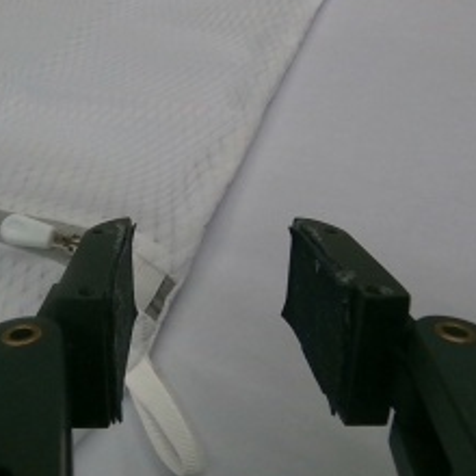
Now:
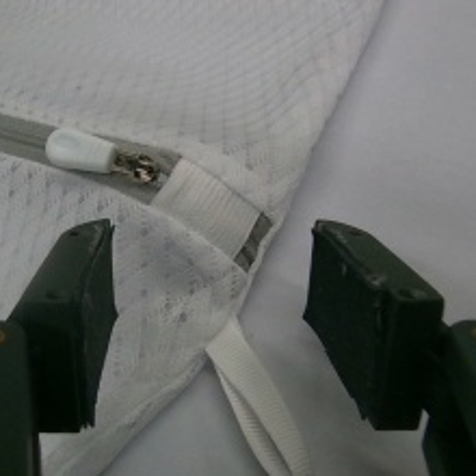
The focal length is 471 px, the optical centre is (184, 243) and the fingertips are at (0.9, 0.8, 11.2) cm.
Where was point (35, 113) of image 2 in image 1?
out of view
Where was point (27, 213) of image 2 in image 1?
out of view
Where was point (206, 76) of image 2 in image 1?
[129, 169]
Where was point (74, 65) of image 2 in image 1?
[23, 160]
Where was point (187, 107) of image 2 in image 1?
[112, 194]
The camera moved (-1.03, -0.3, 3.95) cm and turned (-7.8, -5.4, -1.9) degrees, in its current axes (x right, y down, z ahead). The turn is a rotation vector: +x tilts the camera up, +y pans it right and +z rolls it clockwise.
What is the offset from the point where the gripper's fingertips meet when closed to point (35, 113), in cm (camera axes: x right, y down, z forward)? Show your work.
Same point in image 1: out of view, so can't triangulate
Depth ~ 14.8 cm
Right of the camera = (x - centre x) * depth / focal length = (35 - 184) * 14.8 / 471 = -4.7 cm
Down from the camera = (y - centre y) * depth / focal length = (113 - 243) * 14.8 / 471 = -4.1 cm
Offset = (right, down, depth) - fingertips = (-4.7, -4.1, 14.8) - (0.9, 0.8, 11.2) = (-5.6, -4.9, 3.6) cm
Between the fingers? no
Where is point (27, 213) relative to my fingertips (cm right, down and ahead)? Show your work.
Same point in image 1: out of view, so can't triangulate
Depth ~ 13.0 cm
Right of the camera = (x - centre x) * depth / focal length = (27 - 184) * 13.0 / 471 = -4.3 cm
Down from the camera = (y - centre y) * depth / focal length = (213 - 243) * 13.0 / 471 = -0.8 cm
Offset = (right, down, depth) - fingertips = (-4.3, -0.8, 13.0) - (0.9, 0.8, 11.2) = (-5.2, -1.6, 1.8) cm
Between the fingers? no
